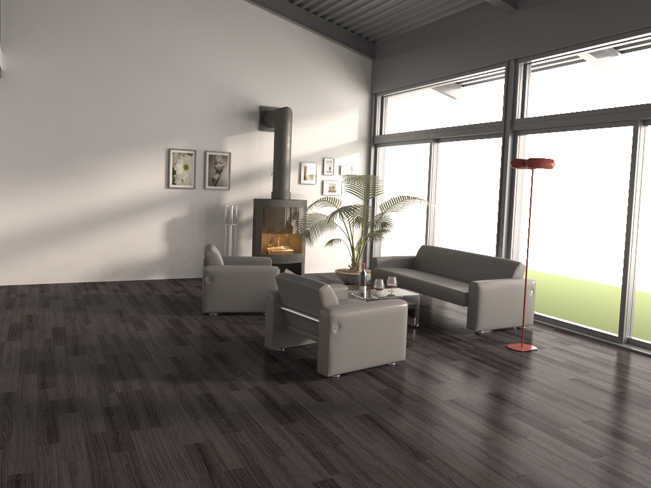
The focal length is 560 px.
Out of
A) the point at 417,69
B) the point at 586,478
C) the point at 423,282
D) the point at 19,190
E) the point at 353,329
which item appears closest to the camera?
the point at 586,478

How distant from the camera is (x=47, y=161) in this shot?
752cm

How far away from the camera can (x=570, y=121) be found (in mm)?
6072

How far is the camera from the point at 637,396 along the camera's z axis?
4.16 m

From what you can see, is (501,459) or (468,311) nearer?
(501,459)

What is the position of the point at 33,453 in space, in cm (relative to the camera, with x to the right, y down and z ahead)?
(-154, 122, 297)

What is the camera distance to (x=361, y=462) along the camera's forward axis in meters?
3.01

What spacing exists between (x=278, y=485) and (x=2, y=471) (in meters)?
1.36

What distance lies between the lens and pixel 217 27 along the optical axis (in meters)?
8.40

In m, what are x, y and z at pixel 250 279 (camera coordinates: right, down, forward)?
(-0.83, 0.64, 6.21)

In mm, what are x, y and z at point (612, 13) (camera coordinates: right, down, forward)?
(2847, -2070, 5589)

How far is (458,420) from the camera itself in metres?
3.61

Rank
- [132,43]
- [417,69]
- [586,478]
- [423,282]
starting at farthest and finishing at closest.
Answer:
[417,69] > [132,43] > [423,282] > [586,478]

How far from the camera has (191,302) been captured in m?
6.82

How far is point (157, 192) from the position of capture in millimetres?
8196

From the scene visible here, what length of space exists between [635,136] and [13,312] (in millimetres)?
6568

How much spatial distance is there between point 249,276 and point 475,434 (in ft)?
11.1

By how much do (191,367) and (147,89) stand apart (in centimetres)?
493

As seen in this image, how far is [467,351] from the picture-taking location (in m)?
5.18

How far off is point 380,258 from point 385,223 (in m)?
0.65

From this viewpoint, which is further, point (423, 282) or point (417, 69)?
point (417, 69)

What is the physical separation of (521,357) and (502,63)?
3739 mm

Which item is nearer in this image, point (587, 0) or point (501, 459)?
point (501, 459)
